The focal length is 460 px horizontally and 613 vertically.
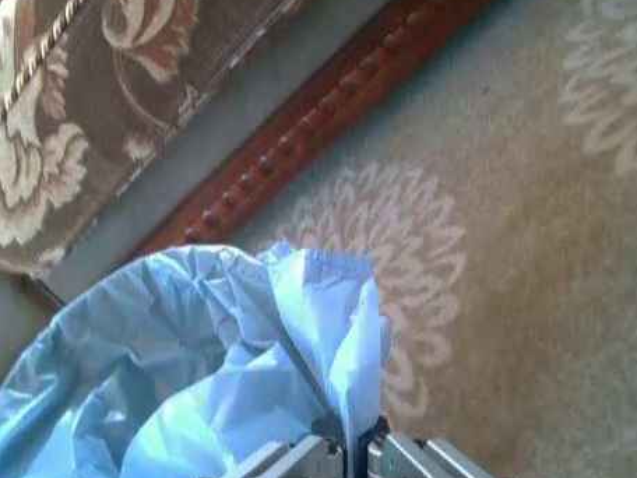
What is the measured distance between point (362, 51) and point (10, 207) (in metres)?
0.52

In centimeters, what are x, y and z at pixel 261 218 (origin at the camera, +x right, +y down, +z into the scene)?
(-11.3, -2.9, 91.3)

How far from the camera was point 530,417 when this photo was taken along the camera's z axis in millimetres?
434

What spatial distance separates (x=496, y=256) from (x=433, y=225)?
10.7 centimetres

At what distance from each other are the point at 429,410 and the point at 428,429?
18 mm

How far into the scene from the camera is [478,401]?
0.47 metres

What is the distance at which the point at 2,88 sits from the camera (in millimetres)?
573

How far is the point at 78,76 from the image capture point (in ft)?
1.86

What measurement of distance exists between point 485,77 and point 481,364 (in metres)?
0.38

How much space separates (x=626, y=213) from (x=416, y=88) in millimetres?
409

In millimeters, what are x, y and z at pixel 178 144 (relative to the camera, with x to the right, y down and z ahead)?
(-216, -107, 706)

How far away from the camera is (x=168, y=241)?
2.515 ft

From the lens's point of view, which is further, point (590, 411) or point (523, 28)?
point (523, 28)

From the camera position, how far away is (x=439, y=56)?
819 mm

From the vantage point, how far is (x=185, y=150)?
0.71m

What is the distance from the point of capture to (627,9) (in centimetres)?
61.6

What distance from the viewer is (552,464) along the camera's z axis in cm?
40.2

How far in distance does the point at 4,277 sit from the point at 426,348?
67.4 cm

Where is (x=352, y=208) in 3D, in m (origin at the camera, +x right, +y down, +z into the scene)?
(0.056, -0.036, 0.760)

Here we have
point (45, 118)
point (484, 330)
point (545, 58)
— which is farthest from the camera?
point (545, 58)

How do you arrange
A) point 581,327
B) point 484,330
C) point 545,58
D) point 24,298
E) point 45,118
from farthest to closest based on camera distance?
point 24,298, point 545,58, point 45,118, point 484,330, point 581,327

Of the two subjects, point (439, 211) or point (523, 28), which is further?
point (523, 28)
